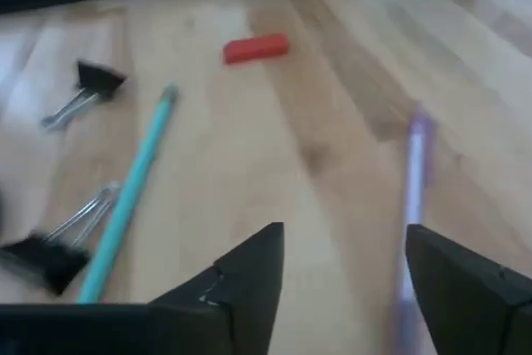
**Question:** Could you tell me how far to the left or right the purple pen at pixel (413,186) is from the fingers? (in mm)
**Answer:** 38 right

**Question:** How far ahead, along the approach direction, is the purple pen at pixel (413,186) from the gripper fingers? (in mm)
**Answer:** 58

